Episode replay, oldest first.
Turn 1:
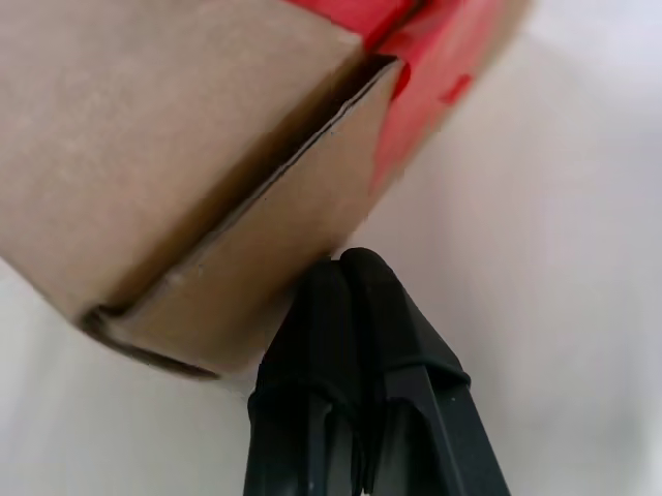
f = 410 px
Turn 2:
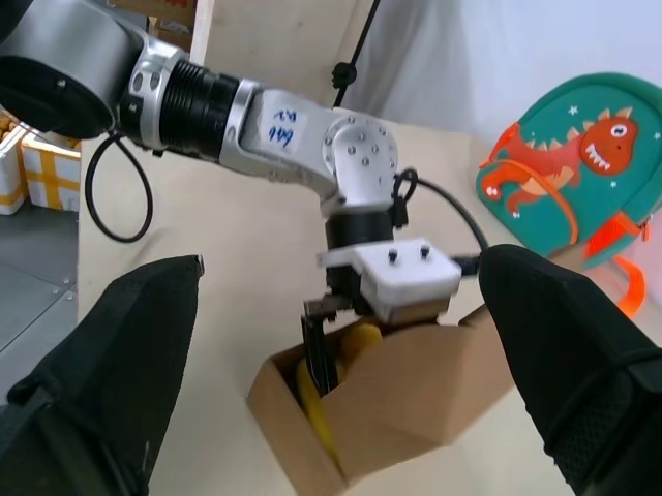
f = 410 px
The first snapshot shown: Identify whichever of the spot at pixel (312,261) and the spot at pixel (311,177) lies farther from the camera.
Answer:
The spot at pixel (312,261) lies farther out.
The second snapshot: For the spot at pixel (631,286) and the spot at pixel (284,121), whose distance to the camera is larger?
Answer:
Looks like the spot at pixel (631,286).
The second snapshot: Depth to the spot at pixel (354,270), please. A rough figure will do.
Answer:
The depth is 0.25m.
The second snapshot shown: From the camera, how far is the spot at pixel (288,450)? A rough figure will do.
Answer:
0.28m.
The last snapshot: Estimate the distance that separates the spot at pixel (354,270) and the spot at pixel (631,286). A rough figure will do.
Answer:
I get 0.64m.
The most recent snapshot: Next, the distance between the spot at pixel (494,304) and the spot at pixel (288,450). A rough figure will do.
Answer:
About 0.23m, straight-line.
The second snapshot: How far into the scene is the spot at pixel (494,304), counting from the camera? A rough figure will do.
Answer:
Roughly 0.10m.
